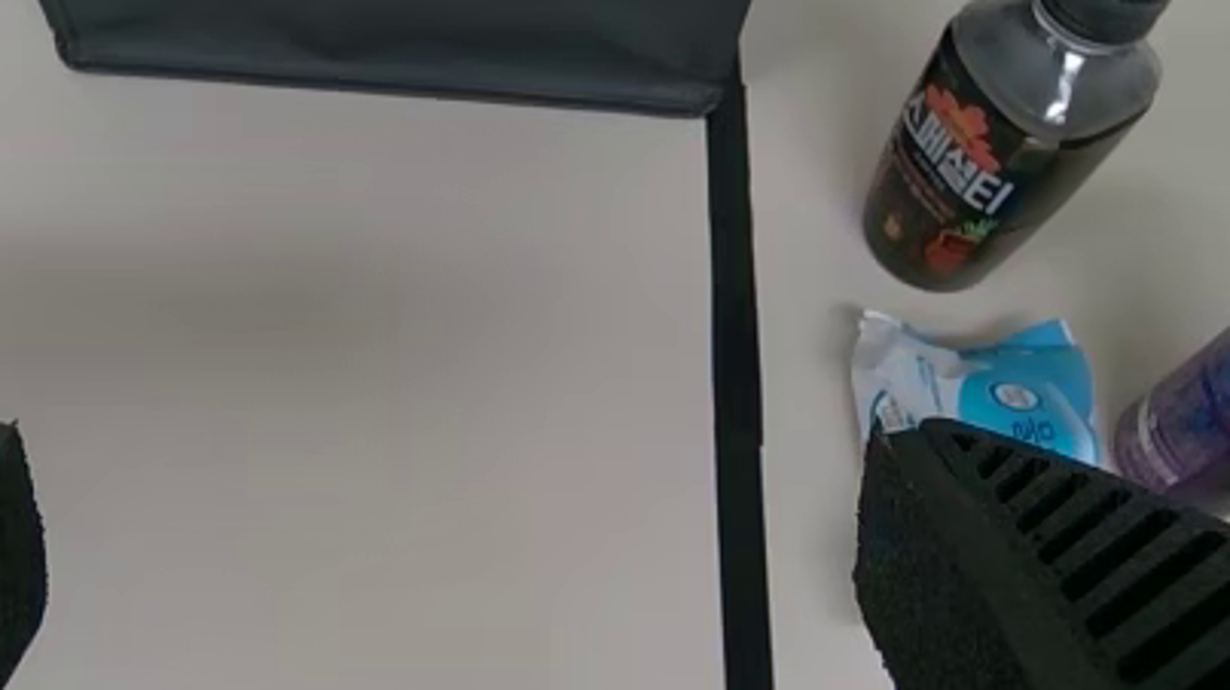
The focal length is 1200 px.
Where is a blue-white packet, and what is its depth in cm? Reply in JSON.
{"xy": [1017, 389], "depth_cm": 42.6}
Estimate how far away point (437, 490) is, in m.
0.453
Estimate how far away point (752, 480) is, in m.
0.466
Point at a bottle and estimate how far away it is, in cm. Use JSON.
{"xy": [1039, 77], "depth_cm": 40.1}
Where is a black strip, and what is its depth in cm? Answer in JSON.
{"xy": [734, 276], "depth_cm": 50.5}
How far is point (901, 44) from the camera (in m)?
0.567
